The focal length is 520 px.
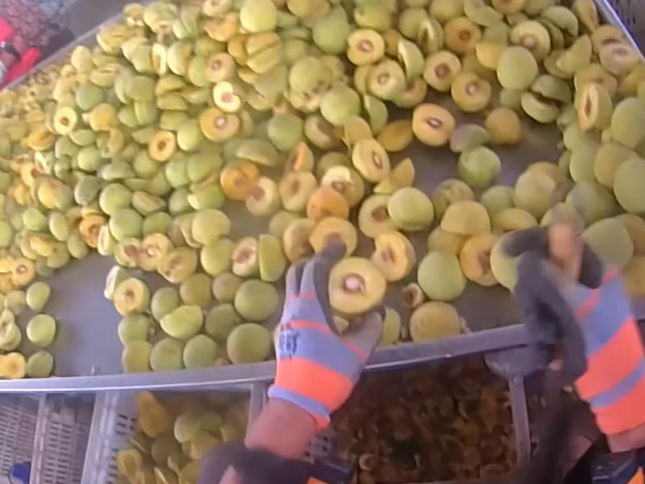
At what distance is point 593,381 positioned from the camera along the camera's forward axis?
320 millimetres

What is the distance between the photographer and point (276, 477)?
396mm

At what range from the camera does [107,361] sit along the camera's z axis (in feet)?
2.761

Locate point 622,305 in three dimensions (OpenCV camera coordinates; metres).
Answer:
(0.211, 0.042, 0.316)

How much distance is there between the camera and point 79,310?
919 mm

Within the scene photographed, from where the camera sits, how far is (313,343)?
42.6 centimetres

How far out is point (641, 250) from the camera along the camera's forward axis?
0.488 meters

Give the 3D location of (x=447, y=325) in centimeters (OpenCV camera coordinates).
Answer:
(14.5, 9.4, 58.0)

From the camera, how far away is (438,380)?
85.9 cm

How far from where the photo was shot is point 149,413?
0.915 m

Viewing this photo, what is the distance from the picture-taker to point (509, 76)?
0.674 metres

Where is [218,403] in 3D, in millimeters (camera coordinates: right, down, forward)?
(-193, 306, 930)
